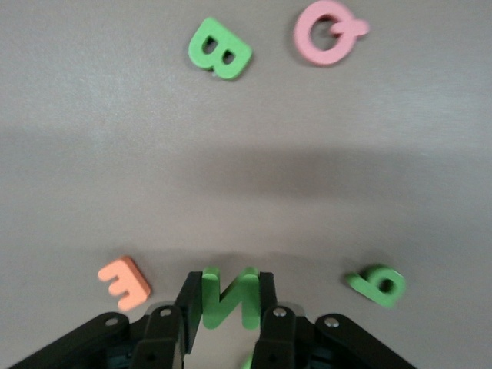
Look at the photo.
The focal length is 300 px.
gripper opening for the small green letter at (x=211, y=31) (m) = 0.032
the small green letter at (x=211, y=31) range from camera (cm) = 16.1
